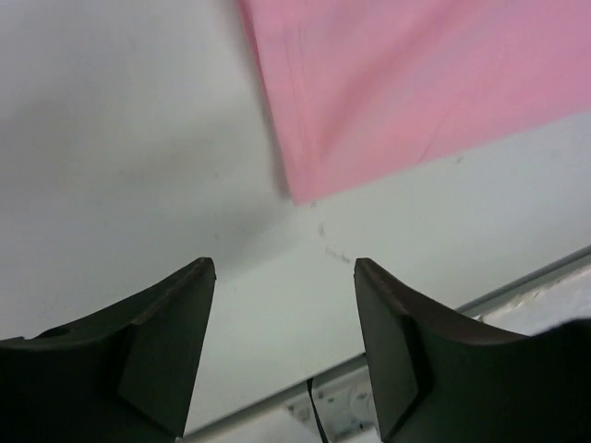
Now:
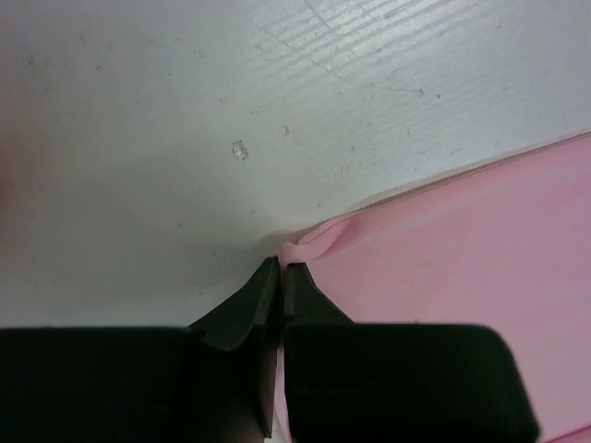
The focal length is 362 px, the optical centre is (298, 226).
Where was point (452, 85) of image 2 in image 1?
out of view
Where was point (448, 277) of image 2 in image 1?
out of view
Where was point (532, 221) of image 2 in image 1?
out of view
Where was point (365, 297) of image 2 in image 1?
out of view
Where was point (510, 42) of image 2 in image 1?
out of view
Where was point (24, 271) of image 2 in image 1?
out of view
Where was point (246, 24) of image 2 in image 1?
out of view
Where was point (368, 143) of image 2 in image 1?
out of view
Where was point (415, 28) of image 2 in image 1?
out of view
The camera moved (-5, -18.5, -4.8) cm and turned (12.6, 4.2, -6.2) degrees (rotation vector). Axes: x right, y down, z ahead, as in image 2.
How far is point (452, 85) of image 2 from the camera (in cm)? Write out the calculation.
Same point in image 1: out of view, so can't triangulate
Depth by eye ≈ 12.9 cm
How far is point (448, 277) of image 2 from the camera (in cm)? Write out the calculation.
Same point in image 1: out of view, so can't triangulate
Depth by eye ≈ 16.5 cm
